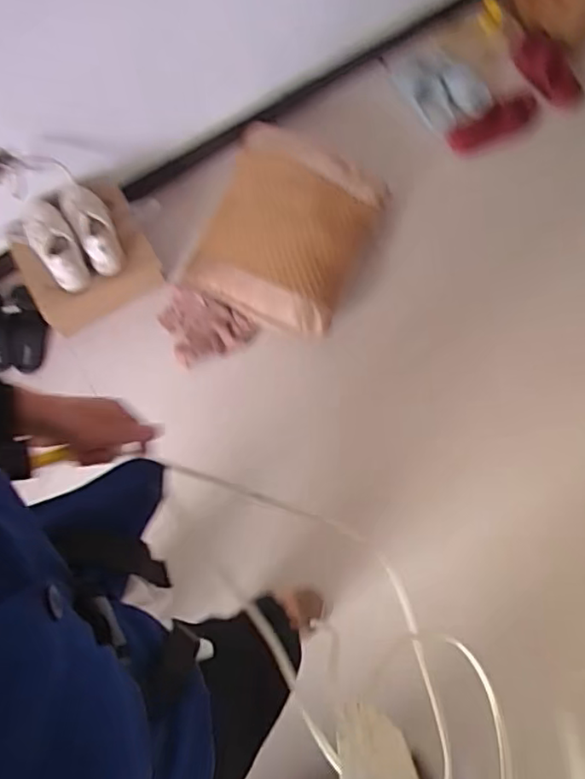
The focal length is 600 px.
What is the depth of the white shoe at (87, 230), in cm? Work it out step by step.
Edge pixels: (70, 185), (119, 273)
Real span across the line of sight: about 24.9 cm
Span in the image = sqrt((119 - 70)^2 + (273 - 185)^2) = 101 px
Distance = focal length * real span / span in the image = 600 * 24.9 / 101 = 147.9 cm
